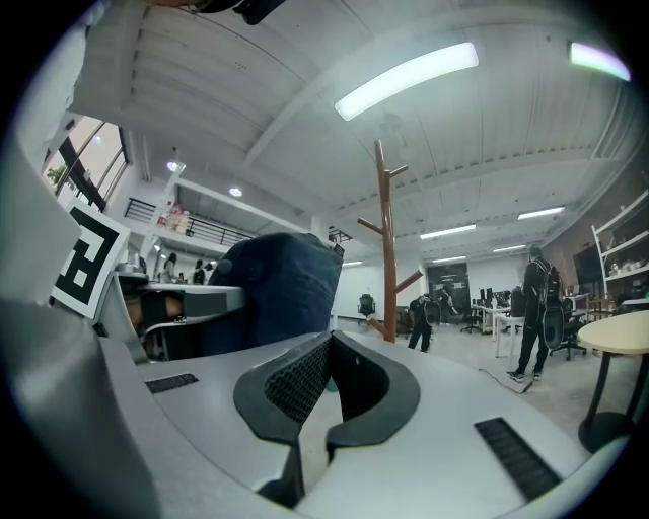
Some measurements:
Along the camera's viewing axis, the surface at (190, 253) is 119 cm out.
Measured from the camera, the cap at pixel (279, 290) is 13 cm away.
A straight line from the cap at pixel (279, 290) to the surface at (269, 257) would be 3 cm long.
